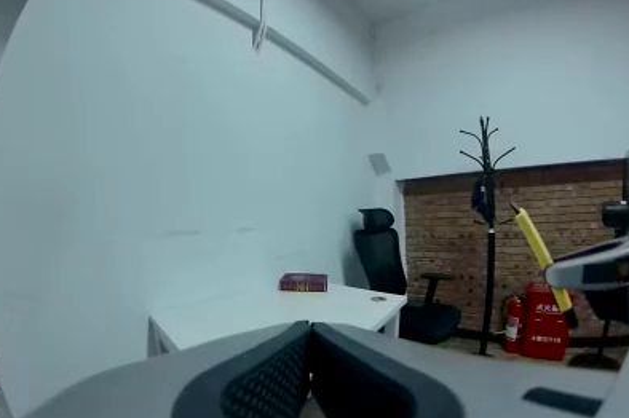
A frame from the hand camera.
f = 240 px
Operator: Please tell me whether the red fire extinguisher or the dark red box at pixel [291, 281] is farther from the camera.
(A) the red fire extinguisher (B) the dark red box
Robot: A
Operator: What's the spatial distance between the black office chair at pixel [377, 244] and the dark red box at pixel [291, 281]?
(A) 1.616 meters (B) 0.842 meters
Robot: B
